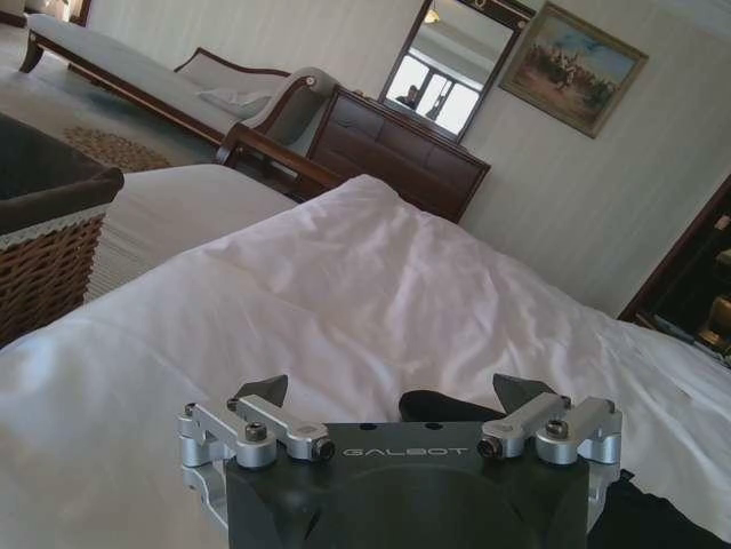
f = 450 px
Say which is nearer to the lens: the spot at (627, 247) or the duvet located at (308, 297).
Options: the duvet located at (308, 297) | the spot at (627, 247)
the duvet located at (308, 297)

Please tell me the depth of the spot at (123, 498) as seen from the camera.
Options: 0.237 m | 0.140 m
0.237 m

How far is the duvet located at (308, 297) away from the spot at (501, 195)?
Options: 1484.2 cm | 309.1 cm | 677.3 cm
309.1 cm

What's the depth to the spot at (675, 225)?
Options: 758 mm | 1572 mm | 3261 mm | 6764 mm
3261 mm

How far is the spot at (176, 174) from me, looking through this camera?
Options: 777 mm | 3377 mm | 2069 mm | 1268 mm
1268 mm

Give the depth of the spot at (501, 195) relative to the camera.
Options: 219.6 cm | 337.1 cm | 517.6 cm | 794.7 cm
337.1 cm

